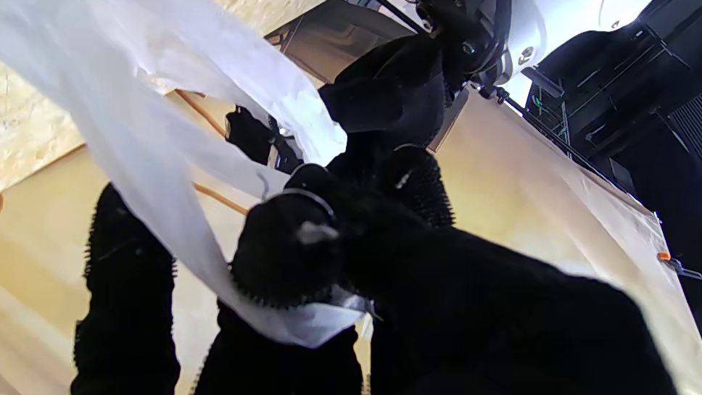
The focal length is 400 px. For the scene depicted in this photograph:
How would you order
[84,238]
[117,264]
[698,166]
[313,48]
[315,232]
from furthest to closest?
[698,166], [313,48], [84,238], [117,264], [315,232]

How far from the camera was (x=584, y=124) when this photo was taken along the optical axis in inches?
129.79

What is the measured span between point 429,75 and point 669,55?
3449 millimetres

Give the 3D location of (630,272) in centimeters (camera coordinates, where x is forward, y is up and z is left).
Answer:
(89.6, -16.5, -61.1)

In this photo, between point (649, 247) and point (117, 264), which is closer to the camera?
point (117, 264)

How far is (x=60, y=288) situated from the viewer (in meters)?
0.390

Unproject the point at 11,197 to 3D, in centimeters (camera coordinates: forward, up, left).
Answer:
(41.4, 0.0, 37.4)

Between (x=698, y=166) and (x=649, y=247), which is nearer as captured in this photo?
(x=649, y=247)

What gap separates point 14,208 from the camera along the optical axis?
1.343 ft

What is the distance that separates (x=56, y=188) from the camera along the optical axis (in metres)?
0.445

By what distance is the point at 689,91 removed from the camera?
2.594 m

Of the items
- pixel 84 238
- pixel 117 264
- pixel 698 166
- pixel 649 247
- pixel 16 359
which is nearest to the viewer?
pixel 117 264

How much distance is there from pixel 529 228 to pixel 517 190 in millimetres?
92

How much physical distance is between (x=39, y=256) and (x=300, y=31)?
2.176 feet

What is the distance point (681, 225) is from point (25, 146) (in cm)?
307.6

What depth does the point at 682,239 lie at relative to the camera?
7.939 feet

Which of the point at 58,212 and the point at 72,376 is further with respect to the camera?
the point at 58,212

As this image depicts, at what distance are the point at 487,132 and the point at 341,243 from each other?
922mm

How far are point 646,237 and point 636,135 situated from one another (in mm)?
2235

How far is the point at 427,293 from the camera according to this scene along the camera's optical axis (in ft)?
0.202

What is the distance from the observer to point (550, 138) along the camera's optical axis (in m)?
1.094

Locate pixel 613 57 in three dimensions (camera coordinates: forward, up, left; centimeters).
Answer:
(322.8, 111.3, -207.8)

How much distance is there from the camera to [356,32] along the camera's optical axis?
0.959m
